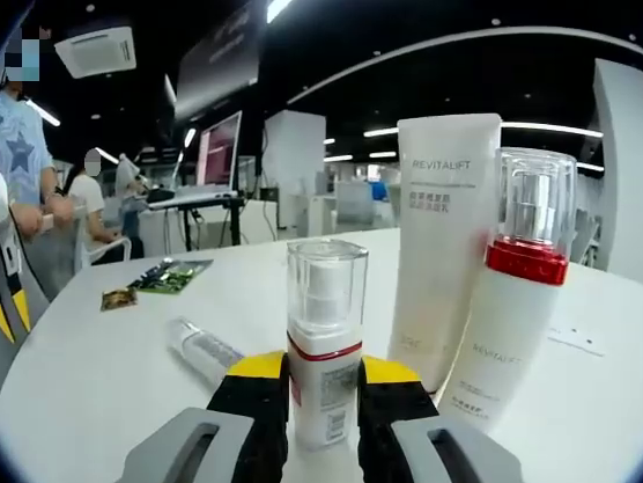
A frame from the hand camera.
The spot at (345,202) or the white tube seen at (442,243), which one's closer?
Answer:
the white tube seen at (442,243)
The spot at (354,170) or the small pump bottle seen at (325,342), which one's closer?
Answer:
the small pump bottle seen at (325,342)
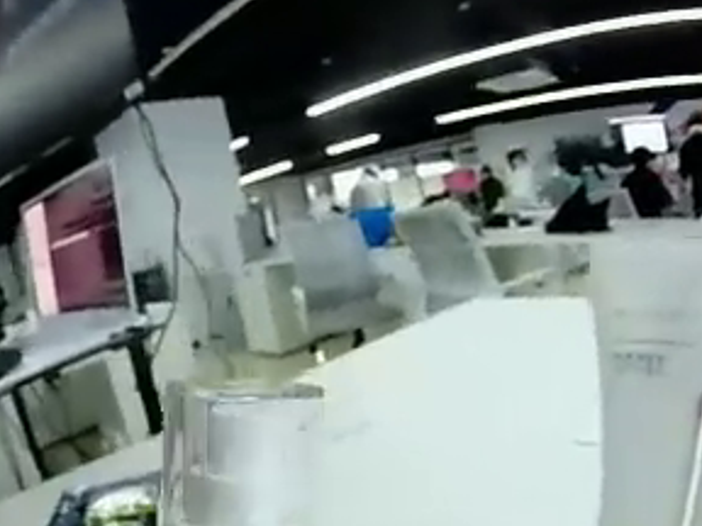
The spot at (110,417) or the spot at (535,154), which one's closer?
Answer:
the spot at (110,417)
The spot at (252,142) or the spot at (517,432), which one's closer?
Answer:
the spot at (517,432)
